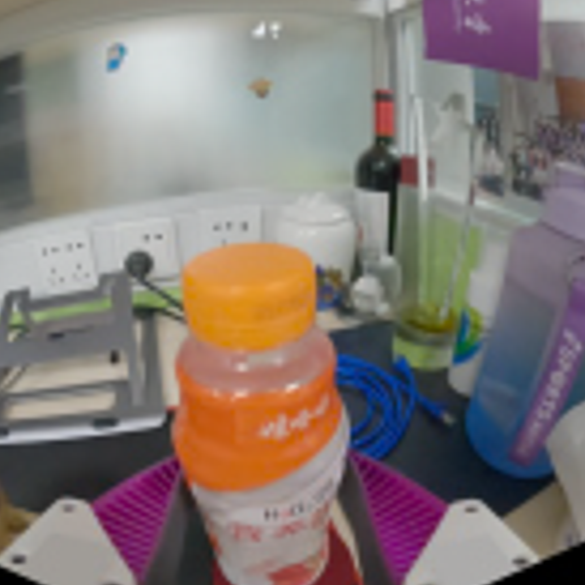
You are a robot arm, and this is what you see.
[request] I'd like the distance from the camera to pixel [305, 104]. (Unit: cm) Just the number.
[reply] 48
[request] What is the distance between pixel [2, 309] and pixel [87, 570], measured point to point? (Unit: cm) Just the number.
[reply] 43
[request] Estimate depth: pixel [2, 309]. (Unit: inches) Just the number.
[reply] 14
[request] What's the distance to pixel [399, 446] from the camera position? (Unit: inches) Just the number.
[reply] 11
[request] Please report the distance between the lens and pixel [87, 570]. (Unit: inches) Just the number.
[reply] 2
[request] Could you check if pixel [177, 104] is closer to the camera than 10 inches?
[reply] no
